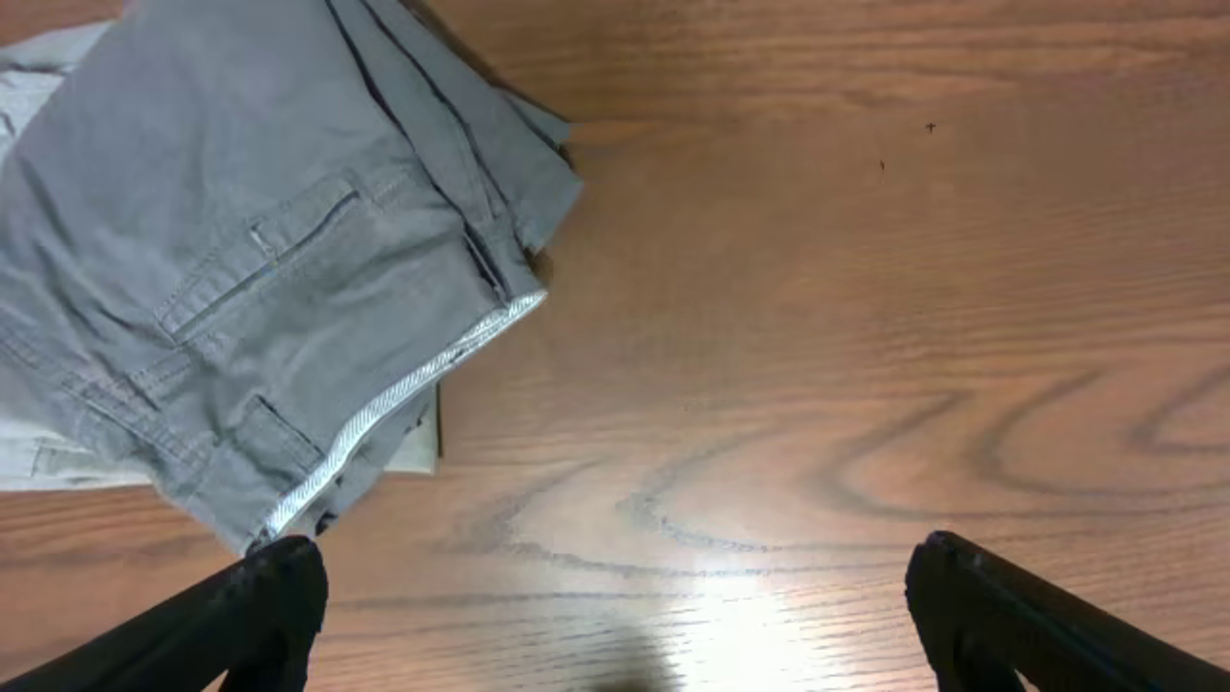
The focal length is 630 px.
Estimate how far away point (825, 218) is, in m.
0.376
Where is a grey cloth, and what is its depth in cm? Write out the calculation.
Pixel: (283, 193)
Edge pixels: (55, 94), (439, 376)
Size in pixels = sqrt((439 - 55)**2 + (376 - 94)**2) = 476 px
Actual size ~ 24.2 cm
Depth = focal length * actual size / size in pixels = 630 * 24.2 / 476 = 32.0 cm
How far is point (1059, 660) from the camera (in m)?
0.066
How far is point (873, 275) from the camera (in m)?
0.375
